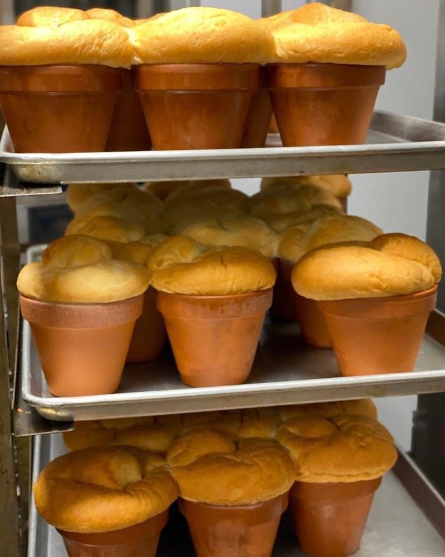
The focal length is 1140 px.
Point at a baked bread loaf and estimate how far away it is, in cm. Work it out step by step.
Location: (103, 489)
Endpoints: (34, 496), (174, 481)
Apparent size = sqrt((174 - 34)^2 + (496 - 481)^2) = 141 px
Actual size: about 14.0 cm
Distance from the camera = focal length * actual size / apparent size = 1140 * 14.0 / 141 = 113.2 cm
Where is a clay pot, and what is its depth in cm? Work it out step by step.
Location: (196, 103)
Endpoints: (142, 105), (250, 101)
Apparent size = sqrt((250 - 142)^2 + (105 - 101)^2) = 108 px
Actual size: about 10.1 cm
Distance from the camera = focal length * actual size / apparent size = 1140 * 10.1 / 108 = 106.6 cm
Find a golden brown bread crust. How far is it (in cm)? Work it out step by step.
Location: (367, 270)
Endpoints: (292, 277), (438, 262)
Apparent size = sqrt((438 - 292)^2 + (277 - 262)^2) = 147 px
Actual size: about 14.1 cm
Distance from the camera = focal length * actual size / apparent size = 1140 * 14.1 / 147 = 109.3 cm
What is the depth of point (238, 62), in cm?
104.4
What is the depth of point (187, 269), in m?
1.086
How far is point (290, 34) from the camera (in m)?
1.060
